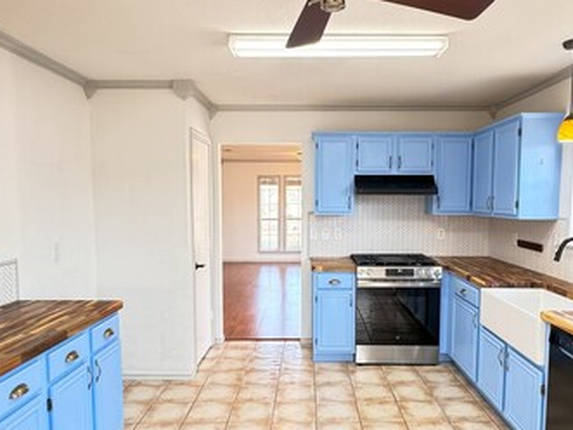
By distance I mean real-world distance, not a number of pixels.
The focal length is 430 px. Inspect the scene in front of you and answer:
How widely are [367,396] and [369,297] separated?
89 centimetres

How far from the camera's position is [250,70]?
3243 millimetres

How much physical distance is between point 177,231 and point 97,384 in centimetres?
148

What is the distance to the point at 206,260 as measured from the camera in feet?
13.9

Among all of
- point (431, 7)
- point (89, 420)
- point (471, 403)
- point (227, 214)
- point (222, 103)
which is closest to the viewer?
point (431, 7)

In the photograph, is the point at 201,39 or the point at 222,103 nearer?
the point at 201,39

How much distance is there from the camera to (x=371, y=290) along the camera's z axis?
3824 mm

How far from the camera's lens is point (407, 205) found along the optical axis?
4.36 metres

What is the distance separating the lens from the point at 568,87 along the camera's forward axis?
10.3 ft

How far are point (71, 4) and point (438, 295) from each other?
11.0ft

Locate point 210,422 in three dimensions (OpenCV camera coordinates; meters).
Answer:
(-0.51, 1.42, 2.91)

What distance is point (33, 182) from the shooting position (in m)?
2.90

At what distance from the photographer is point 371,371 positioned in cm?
372

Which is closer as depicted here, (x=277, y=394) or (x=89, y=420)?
(x=89, y=420)

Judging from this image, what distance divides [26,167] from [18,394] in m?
1.59

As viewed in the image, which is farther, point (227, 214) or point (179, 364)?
point (227, 214)

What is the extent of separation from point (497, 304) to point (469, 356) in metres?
0.73

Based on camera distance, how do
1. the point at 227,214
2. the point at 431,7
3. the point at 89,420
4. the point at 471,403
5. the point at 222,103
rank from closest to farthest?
1. the point at 431,7
2. the point at 89,420
3. the point at 471,403
4. the point at 222,103
5. the point at 227,214

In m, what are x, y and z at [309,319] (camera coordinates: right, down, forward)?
(0.25, 1.09, 4.41)

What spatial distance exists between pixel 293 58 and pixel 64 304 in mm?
2075

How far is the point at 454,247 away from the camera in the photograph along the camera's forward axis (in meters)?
4.39

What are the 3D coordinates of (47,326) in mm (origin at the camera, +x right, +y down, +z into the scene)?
(-1137, 544, 2122)

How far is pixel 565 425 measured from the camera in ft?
6.61
